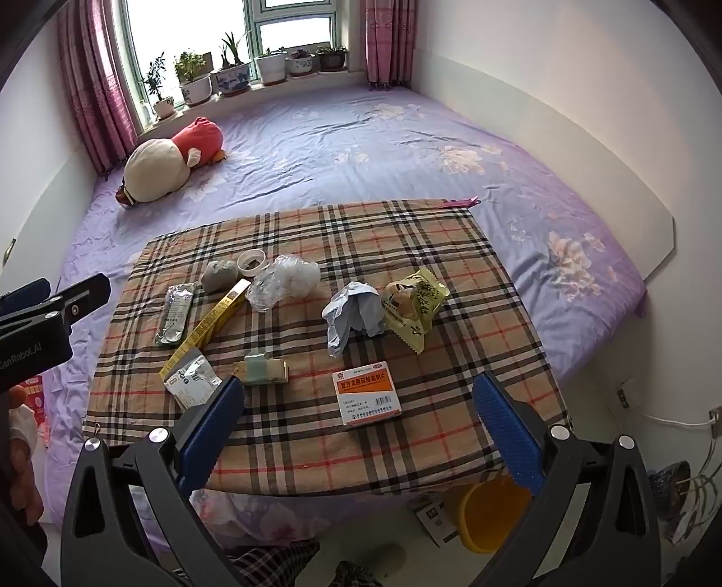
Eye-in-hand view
[request] distance from camera to the spot at (x=145, y=232)? [mm]
[reply] 761 mm.
[request] Can you measure the orange-and-white medicine box at (x=368, y=398) to the yellow snack wrapper at (x=413, y=305)? [mm]
[reply] 91 mm.
[request] Camera-to-orange bin at (x=490, y=515) range? [mm]
[reply] 557 mm.
[request] How much distance lies between the orange bin at (x=490, y=515) and the small green-and-cream packet at (x=266, y=368), point to point? [mm]
[reply] 807 mm.
[request] The spot at (x=455, y=104) vs the yellow snack wrapper at (x=413, y=305): is the first one farther from the camera? (yes/no)
[reply] Yes.
[request] The spot at (x=470, y=286) from the crumpled white paper at (x=354, y=314), distance? [mm]
[reply] 149 mm.
[request] For this image, determine the depth of the spot at (x=544, y=96). [mm]
[reply] 728 mm.
[request] What distance is the small green-and-cream packet at (x=266, y=368) from the camera at? [mm]
[reply] 233 mm.
